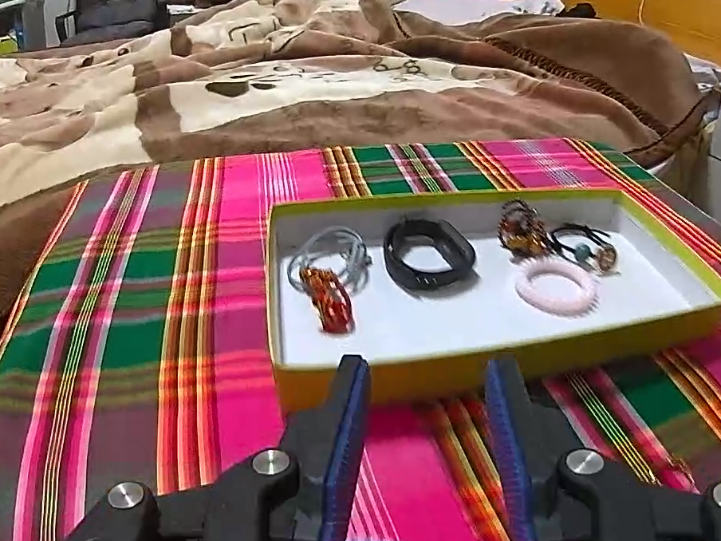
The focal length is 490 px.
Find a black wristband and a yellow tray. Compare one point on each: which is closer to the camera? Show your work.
Black wristband: at (453, 246), depth ≈ 32.8 cm
Yellow tray: at (439, 329), depth ≈ 27.6 cm
Compare the depths: 27.6 < 32.8
Answer: yellow tray
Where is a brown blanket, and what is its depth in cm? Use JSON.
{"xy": [236, 84], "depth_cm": 79.9}
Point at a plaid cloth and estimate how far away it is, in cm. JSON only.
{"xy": [129, 365], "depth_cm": 22.2}
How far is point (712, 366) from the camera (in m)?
0.267
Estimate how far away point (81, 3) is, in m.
1.737
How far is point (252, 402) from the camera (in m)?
0.219
